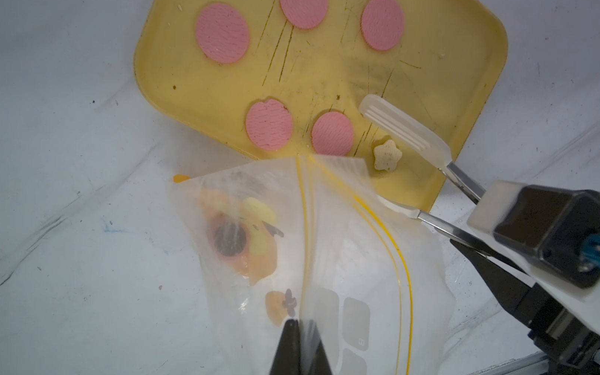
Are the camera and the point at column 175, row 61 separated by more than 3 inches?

yes

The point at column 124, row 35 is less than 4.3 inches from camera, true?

no

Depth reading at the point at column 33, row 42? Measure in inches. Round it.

7 inches

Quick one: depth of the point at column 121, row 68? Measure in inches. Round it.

8 inches

